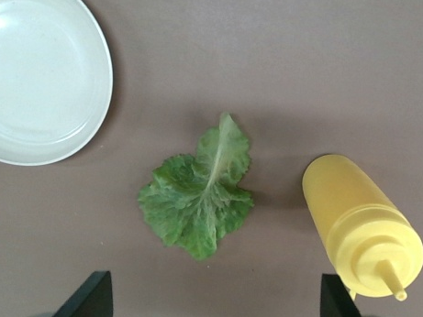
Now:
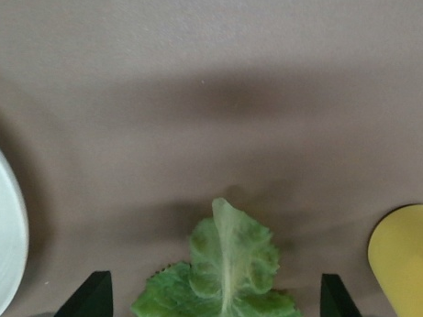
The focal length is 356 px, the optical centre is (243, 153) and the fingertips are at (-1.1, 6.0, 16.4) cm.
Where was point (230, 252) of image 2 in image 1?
[223, 146]
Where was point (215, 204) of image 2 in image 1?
[222, 115]
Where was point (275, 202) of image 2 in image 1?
[255, 131]
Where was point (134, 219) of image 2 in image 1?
[168, 119]
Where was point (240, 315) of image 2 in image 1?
[217, 192]
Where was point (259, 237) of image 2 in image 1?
[241, 143]
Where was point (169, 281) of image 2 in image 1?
[178, 164]
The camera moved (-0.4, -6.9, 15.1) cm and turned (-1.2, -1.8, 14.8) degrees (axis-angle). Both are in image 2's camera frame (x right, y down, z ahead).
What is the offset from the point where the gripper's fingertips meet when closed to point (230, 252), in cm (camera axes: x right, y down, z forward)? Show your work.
Match in image 1: (223, 146)
Lens distortion: small
Corrected for the turn = (223, 146) rotated by (1.2, 1.8, -14.8) degrees = (232, 143)
Shift in y = 143 - 252 = -109 px
Pixels from centre = 143 - 153 = -10 px
Depth = (focal length * move down - pixels from centre * move ahead) / shift = (356 * (-6.9) - (-10) * 15.1) / (-109) = (-2456.4 - (-151)) / (-109) = -2305.4 / (-109) = 21.2 cm
Right of the camera = (x - centre x) * depth / focal length = (230 - 243) * 21.2 / 356 = -0.8 cm
Down from the camera = (y - centre y) * depth / focal length = (252 - 153) * 21.2 / 356 = 5.9 cm
From the fingertips = (right, down, depth) - fingertips = (-0.8, 5.9, 21.2) - (-1.1, 6.0, 16.4) = (0.3, -0.1, 4.8) cm
Between the fingers? no
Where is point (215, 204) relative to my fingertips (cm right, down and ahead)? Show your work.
Match in image 1: (222, 115)
Lens distortion: small
Corrected for the turn = (222, 115) rotated by (1.2, 1.8, -14.8) degrees = (223, 113)
Shift in y = 113 - 204 = -91 px
Pixels from centre = 113 - 153 = -40 px
Depth = (focal length * move down - pixels from centre * move ahead) / shift = (356 * (-6.9) - (-40) * 15.1) / (-91) = (-2456.4 - (-604)) / (-91) = -1852.4 / (-91) = 20.4 cm
Right of the camera = (x - centre x) * depth / focal length = (215 - 243) * 20.4 / 356 = -1.6 cm
Down from the camera = (y - centre y) * depth / focal length = (204 - 153) * 20.4 / 356 = 2.9 cm
From the fingertips = (right, down, depth) - fingertips = (-1.6, 2.9, 20.4) - (-1.1, 6.0, 16.4) = (-0.5, -3.1, 4.0) cm
Between the fingers? no
